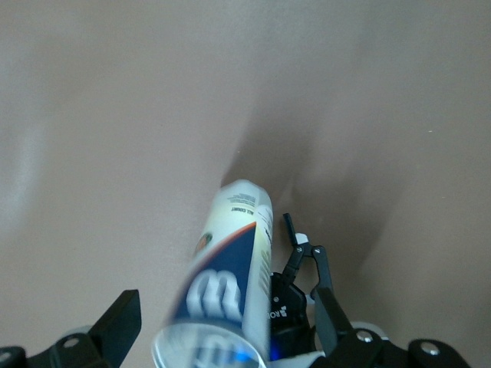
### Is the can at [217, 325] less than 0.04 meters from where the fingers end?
yes

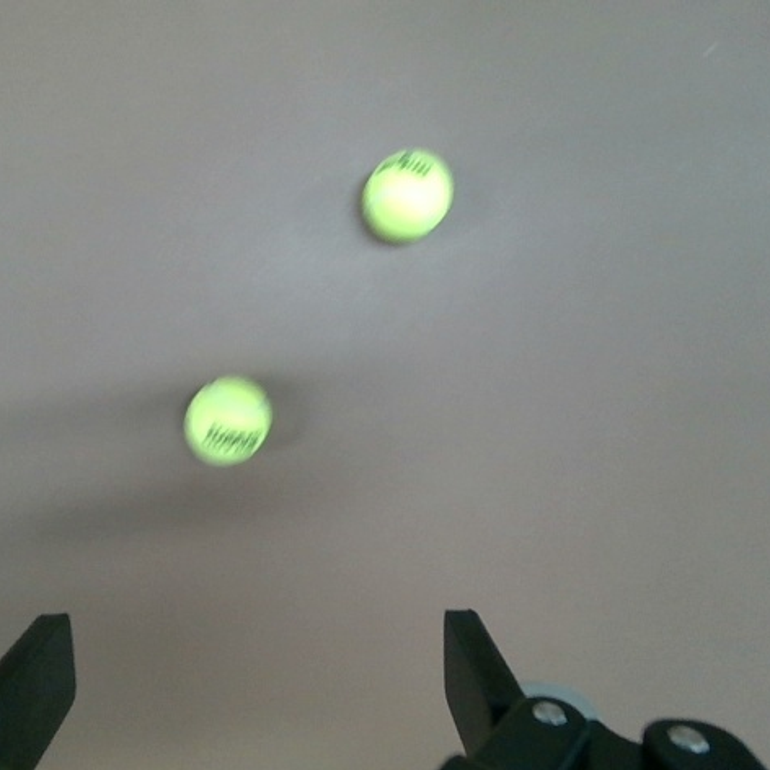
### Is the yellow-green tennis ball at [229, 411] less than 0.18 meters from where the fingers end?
no

